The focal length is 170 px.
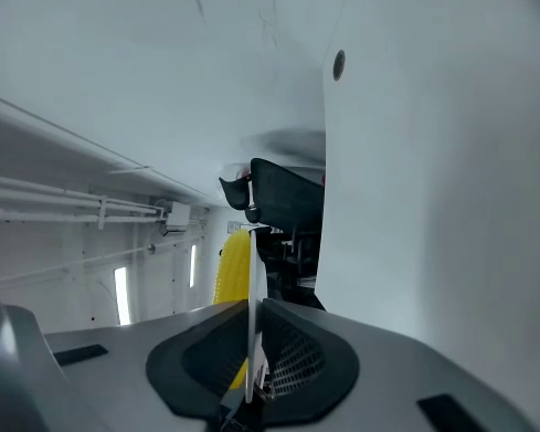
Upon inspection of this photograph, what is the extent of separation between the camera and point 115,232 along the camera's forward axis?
236.0cm

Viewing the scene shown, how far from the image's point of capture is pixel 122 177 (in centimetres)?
178.6

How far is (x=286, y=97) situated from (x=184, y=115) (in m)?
0.476

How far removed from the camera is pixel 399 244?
138 mm

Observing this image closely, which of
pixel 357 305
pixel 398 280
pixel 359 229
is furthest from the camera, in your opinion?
pixel 359 229

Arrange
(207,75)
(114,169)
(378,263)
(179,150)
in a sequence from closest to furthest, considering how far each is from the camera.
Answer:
(378,263) → (207,75) → (179,150) → (114,169)

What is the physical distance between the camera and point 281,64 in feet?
1.301

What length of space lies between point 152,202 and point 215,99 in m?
3.527

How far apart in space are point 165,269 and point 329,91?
4.963 meters

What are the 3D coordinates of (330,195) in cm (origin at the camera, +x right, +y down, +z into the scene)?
(13.1, -4.5, 35.0)

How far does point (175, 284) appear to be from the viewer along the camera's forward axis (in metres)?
4.362

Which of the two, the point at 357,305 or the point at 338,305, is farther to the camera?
the point at 338,305

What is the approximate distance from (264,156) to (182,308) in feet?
17.281

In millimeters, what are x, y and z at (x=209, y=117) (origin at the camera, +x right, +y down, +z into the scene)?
(-279, -464, 691)

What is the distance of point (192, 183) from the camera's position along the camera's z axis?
7.407 ft

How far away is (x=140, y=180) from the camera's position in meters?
2.050

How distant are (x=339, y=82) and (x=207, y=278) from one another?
5507 mm

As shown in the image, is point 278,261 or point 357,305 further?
point 278,261

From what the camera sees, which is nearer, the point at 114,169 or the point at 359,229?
the point at 359,229

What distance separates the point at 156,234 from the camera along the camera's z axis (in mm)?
3290

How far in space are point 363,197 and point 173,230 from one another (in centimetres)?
396.2

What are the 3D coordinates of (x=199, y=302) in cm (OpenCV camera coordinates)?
(-223.4, 275.6, 469.1)

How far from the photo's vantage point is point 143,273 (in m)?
3.071
